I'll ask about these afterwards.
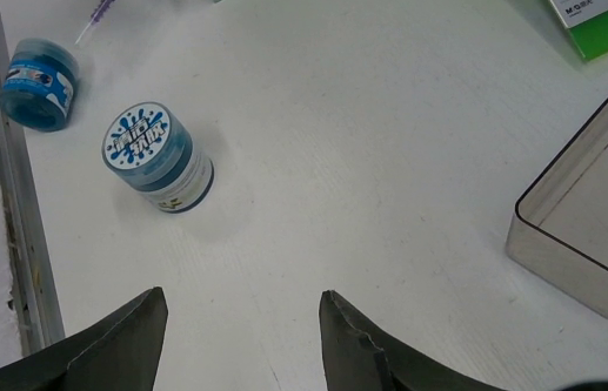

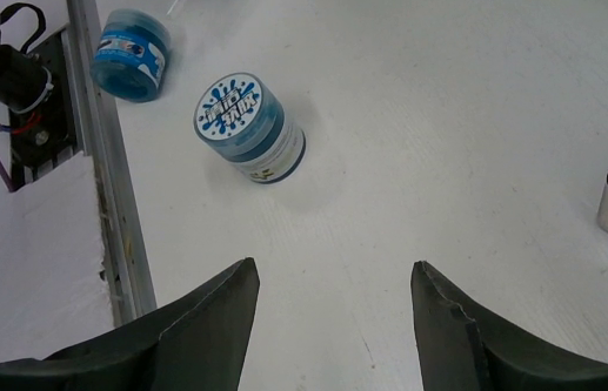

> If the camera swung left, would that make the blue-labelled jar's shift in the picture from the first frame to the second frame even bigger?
yes
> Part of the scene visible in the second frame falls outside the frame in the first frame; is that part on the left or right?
left
